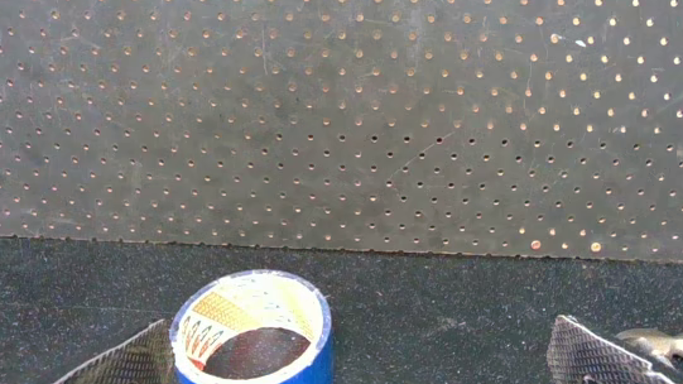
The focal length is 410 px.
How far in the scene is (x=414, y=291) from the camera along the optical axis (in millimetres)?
324

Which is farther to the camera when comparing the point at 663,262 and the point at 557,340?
the point at 663,262

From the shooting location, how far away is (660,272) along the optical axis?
336 mm

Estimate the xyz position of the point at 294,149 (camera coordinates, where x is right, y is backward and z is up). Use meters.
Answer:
(-0.038, -0.343, 0.035)

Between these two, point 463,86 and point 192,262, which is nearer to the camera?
point 463,86

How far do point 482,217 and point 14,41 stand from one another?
0.405 metres

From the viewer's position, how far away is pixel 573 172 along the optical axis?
323 millimetres

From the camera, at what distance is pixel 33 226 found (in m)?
0.404

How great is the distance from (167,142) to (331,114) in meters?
0.142

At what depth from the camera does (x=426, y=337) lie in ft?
0.931

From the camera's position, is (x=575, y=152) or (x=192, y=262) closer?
(x=575, y=152)

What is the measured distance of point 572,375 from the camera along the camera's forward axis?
86 mm

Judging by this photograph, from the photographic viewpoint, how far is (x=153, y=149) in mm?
359

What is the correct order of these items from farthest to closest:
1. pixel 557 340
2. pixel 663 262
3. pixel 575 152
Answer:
pixel 663 262
pixel 575 152
pixel 557 340

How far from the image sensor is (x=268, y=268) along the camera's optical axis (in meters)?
0.355

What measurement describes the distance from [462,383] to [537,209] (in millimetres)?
163

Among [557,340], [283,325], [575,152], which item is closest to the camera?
[557,340]

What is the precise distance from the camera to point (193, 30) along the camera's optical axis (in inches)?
12.53

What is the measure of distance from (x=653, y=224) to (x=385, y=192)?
228 millimetres

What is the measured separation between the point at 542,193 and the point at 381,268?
0.147 metres

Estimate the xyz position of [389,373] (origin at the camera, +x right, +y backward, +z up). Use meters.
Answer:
(0.031, -0.260, -0.115)

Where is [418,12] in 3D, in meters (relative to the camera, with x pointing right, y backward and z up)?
(0.055, -0.293, 0.128)

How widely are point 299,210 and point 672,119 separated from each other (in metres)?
0.302
